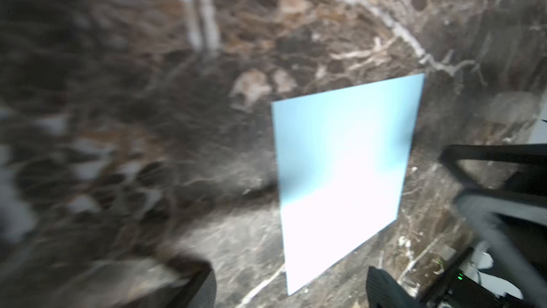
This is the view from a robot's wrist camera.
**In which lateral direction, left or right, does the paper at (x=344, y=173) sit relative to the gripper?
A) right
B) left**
A

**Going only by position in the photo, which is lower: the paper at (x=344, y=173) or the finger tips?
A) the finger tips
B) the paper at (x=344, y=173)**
A

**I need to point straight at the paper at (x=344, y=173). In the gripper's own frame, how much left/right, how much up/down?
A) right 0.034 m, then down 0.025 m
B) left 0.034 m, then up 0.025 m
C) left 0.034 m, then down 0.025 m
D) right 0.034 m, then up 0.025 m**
D

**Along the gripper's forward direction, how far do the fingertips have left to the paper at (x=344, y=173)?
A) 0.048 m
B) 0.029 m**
A

